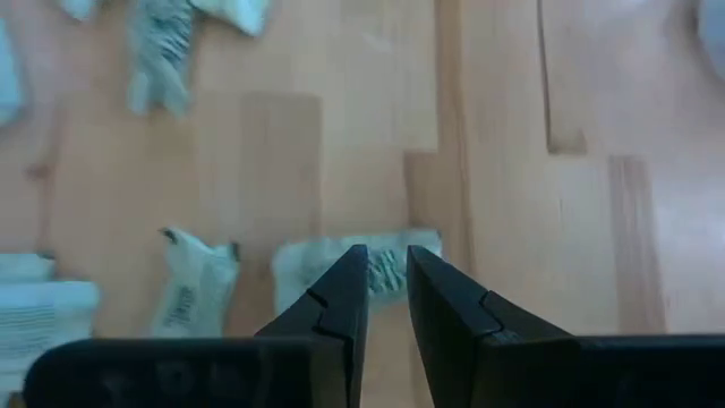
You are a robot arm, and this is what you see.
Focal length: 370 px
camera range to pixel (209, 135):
5.0 in
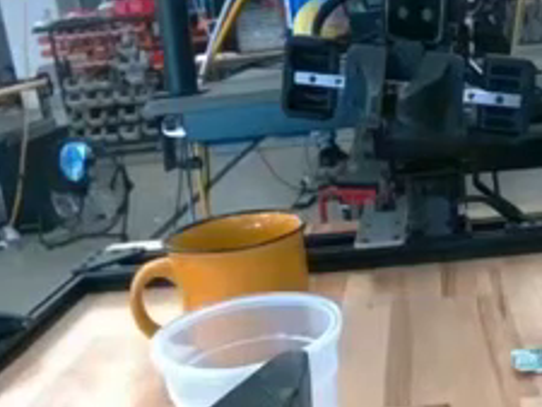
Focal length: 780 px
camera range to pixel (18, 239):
138.4 in
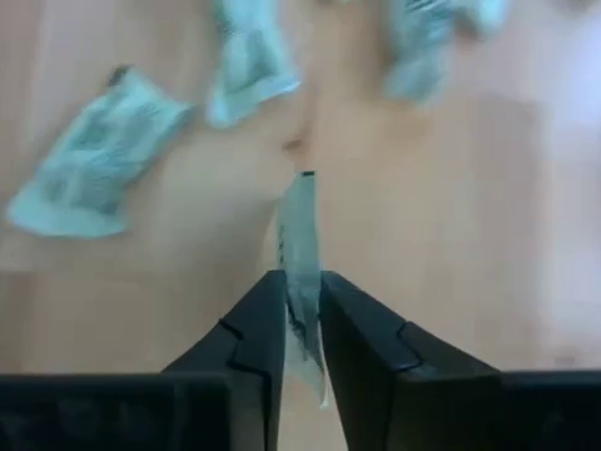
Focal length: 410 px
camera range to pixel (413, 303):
5.4 in
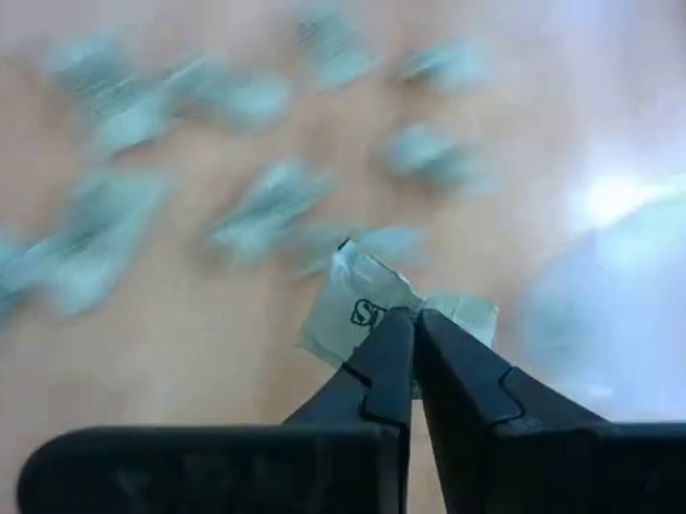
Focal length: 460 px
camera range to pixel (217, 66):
9.3 in
